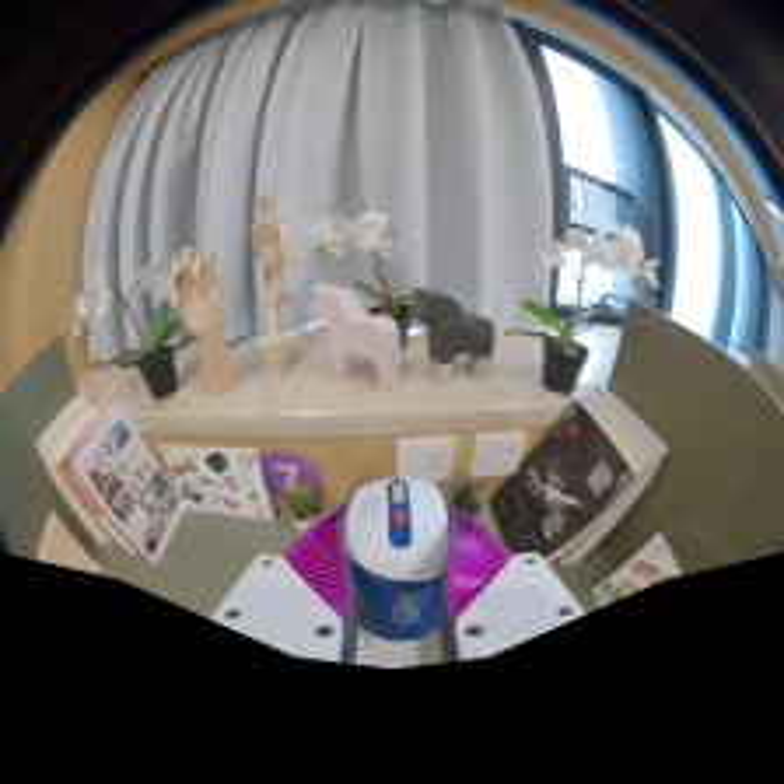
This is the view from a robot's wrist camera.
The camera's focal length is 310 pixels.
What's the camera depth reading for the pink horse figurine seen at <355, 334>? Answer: 0.448 m
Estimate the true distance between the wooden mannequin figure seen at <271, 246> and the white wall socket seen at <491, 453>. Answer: 0.506 m
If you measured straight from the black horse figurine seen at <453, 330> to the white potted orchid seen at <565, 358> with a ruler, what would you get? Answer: 0.186 m
